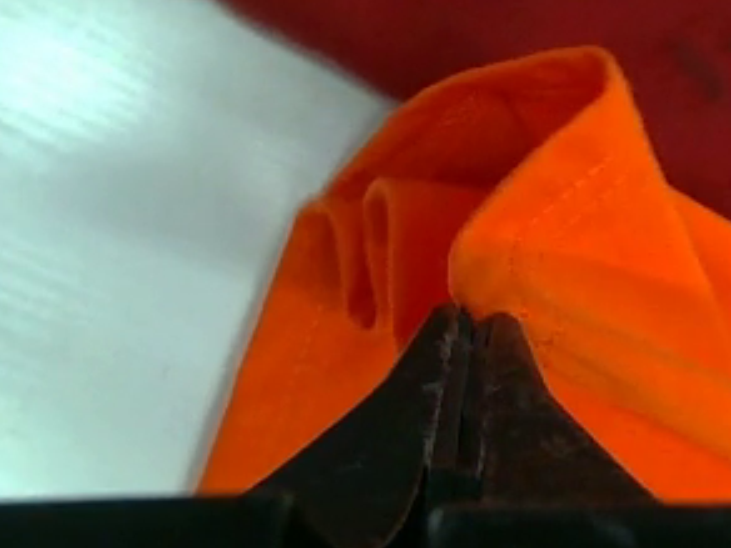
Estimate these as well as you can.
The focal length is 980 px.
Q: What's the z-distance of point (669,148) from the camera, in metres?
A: Point (669,148) sits about 0.228m away.
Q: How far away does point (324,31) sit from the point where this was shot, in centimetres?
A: Approximately 21.0cm.
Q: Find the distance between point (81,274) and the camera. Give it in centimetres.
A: Roughly 22.3cm.
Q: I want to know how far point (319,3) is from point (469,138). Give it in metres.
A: That's roughly 0.042m.
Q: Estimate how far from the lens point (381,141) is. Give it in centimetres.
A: About 21.5cm.
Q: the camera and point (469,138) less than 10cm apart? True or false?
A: false
